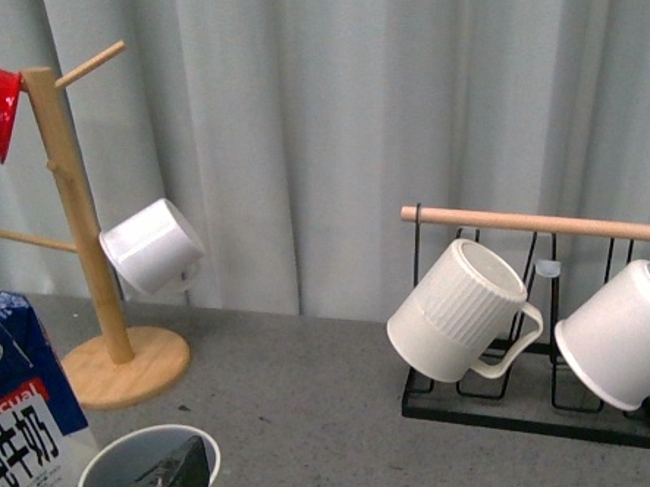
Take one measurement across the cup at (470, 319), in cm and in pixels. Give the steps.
Physical size ≈ 11.1 cm
Opposite edges: (426, 374), (511, 270)
Size in pixels = √((511 − 426)² + (374 − 270)²) = 134 px
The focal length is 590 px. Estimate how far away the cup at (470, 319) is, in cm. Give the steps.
Distance = focal length × physical size ÷ size in pixels = 590 × 11.1 ÷ 134 = 48.9 cm
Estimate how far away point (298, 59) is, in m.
0.556
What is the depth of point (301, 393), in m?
0.571
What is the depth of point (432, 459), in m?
0.493
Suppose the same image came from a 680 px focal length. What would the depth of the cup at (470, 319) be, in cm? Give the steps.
Distance = focal length × physical size ÷ size in pixels = 680 × 11.1 ÷ 134 = 56.3 cm
